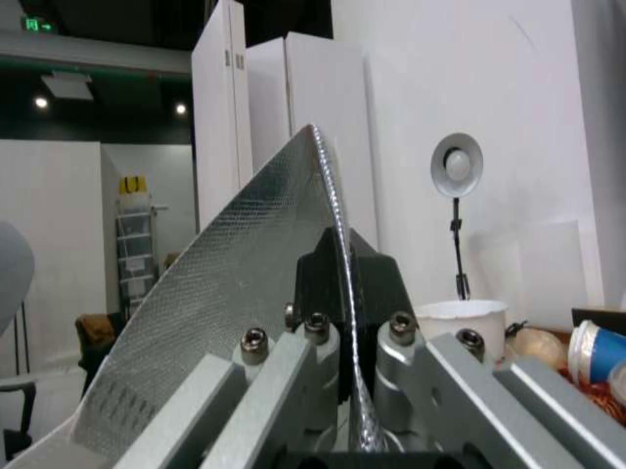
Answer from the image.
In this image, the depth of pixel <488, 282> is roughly 1.02 m.
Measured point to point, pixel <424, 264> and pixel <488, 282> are 0.29 m apart.
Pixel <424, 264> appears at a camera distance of 1.29 m.
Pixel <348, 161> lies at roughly 1.52 m from the camera.
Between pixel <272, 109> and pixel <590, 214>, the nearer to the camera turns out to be pixel <590, 214>.
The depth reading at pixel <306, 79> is 1.46 m.
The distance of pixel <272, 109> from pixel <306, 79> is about 0.19 m.
